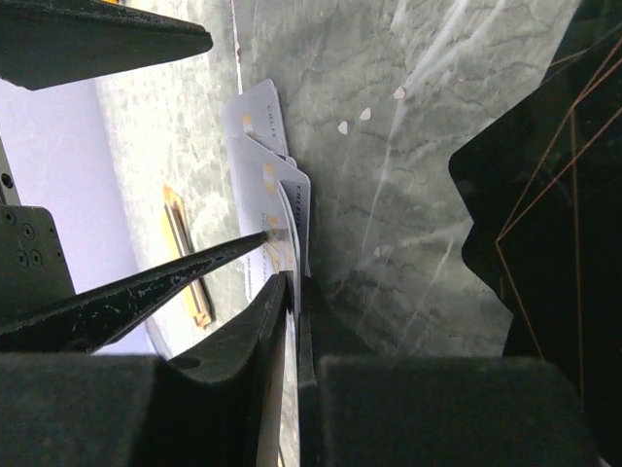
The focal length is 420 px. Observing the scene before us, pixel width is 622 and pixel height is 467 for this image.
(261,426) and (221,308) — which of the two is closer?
(261,426)

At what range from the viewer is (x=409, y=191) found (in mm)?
101

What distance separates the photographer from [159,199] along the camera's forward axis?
377mm

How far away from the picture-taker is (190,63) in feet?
0.696

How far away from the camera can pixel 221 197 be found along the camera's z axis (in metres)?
0.224

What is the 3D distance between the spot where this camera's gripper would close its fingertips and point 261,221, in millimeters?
37

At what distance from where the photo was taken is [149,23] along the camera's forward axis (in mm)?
145

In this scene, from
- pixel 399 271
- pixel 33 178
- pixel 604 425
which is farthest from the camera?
pixel 33 178

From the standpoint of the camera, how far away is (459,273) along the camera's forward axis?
9.4 cm

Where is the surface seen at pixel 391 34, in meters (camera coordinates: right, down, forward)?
(0.018, -0.044, 0.093)

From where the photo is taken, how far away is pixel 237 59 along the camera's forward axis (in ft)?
0.538

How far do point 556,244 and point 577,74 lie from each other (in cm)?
2.4

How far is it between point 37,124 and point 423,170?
64.5 cm

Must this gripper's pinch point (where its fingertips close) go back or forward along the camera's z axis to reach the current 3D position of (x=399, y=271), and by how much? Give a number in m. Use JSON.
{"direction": "back", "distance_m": 0.038}

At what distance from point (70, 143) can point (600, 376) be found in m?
0.686

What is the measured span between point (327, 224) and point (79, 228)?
2.065 feet

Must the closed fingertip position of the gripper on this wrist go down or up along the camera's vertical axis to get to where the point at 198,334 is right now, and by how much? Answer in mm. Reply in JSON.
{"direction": "down", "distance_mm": 71}

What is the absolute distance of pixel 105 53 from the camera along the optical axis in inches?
6.01

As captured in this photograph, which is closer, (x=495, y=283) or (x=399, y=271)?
(x=495, y=283)

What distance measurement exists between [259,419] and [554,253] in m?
0.052

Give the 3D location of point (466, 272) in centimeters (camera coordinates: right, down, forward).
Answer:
(3.4, 0.9, 9.2)

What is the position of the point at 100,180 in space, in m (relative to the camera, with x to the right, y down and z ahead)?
(-0.322, -0.081, 0.643)

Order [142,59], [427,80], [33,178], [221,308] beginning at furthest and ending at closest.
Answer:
1. [33,178]
2. [221,308]
3. [142,59]
4. [427,80]

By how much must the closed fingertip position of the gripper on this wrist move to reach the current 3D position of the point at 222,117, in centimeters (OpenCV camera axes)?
(-3.5, -7.0, 4.1)

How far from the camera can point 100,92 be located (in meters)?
0.552

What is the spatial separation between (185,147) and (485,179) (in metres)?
0.223

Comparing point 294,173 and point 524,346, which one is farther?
point 294,173
